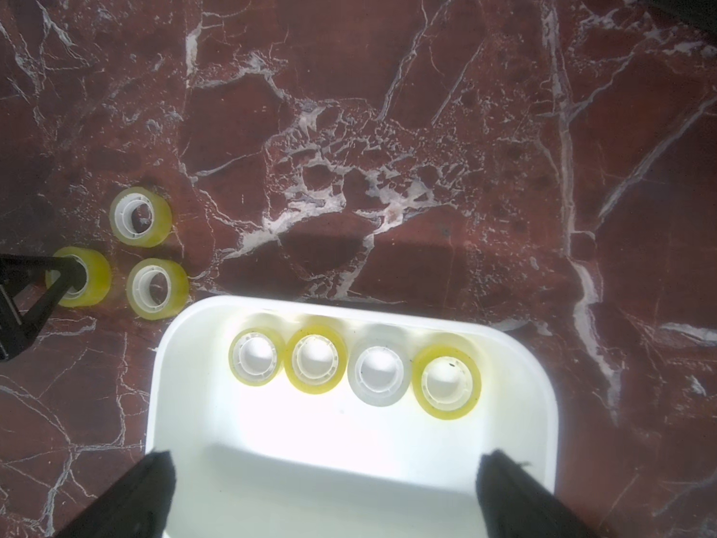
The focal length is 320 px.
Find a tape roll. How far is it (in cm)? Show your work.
Location: (134, 197)
Edge pixels: (109, 217), (171, 217)
Size in pixels = 171 - 109 = 62 px
Physical size ~ 5.0 cm
Depth = focal length * physical size / size in pixels = 320 * 5.0 / 62 = 25.8 cm
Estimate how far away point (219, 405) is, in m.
0.268
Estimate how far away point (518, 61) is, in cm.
24.7
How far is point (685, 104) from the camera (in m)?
0.232
